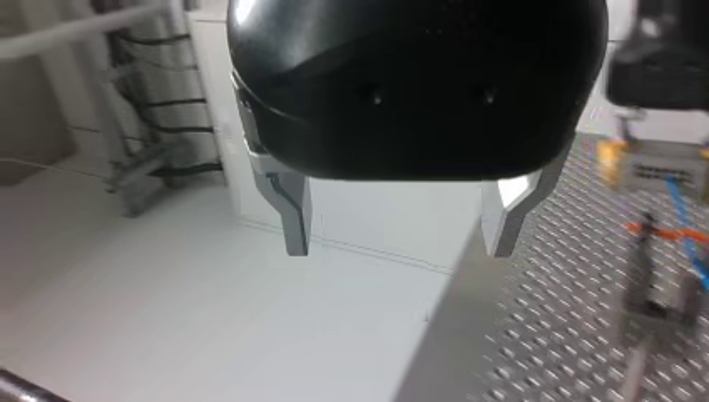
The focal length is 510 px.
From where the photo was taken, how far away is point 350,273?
1.566 meters

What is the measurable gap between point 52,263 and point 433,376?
1.700 meters

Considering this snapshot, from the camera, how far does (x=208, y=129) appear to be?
1.915m

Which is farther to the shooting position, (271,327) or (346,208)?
(346,208)

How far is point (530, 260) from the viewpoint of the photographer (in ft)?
1.546

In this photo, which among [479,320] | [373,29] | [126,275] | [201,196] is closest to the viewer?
[373,29]

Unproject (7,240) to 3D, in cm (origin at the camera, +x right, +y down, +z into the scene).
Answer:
(-125.5, 10.0, 182.1)

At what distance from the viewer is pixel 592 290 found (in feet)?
1.411

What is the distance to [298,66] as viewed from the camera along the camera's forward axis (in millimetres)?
77

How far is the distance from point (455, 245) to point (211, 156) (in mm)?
1043

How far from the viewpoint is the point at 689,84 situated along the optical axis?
255 mm

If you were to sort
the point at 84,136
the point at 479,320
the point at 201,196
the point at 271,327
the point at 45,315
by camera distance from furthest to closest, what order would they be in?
1. the point at 84,136
2. the point at 201,196
3. the point at 45,315
4. the point at 271,327
5. the point at 479,320

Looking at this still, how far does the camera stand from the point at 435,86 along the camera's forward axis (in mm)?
79

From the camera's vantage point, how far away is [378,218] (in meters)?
1.540

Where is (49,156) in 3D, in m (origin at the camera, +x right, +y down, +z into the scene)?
(-1.352, -0.243, 2.231)

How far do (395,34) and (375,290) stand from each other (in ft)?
4.749

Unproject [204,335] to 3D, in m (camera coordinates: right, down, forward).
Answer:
(-0.414, 0.333, 1.373)

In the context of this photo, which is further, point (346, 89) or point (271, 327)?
point (271, 327)

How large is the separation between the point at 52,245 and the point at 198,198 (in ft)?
1.704

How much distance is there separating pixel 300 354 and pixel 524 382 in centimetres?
101.2

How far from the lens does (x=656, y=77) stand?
26.2cm

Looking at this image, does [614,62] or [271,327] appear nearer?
[614,62]

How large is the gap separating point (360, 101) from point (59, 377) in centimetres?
147.4
